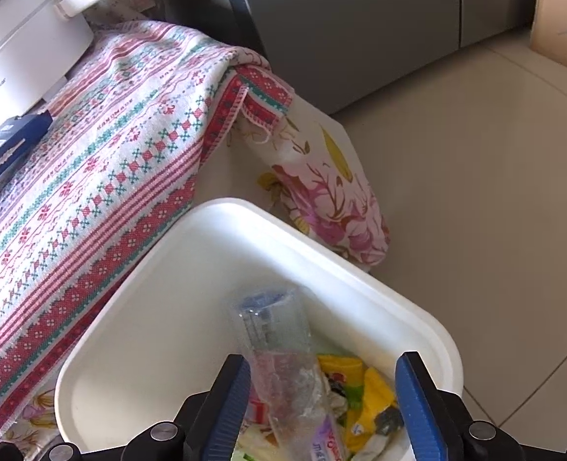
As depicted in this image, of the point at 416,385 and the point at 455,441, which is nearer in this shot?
the point at 455,441

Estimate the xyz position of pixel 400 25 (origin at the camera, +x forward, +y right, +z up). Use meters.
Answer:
(0.535, 0.188, 0.359)

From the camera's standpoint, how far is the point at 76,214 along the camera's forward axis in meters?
0.23

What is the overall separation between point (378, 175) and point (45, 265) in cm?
48.8

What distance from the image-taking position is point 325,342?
1.163 ft

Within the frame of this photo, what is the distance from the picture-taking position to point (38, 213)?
10.32 inches

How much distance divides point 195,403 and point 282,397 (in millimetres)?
290

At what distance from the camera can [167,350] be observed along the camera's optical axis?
0.998ft

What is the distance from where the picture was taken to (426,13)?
21.25 inches

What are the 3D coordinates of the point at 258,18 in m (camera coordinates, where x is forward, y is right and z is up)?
(0.424, -0.040, 0.279)

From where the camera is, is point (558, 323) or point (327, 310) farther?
point (558, 323)

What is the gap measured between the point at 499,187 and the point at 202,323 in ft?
1.57

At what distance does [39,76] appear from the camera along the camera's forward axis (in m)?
0.38

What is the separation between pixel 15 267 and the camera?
0.784ft

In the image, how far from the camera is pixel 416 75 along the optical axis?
2.246ft

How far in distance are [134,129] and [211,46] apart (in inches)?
3.78

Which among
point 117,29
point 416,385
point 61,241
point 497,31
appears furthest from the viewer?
point 497,31
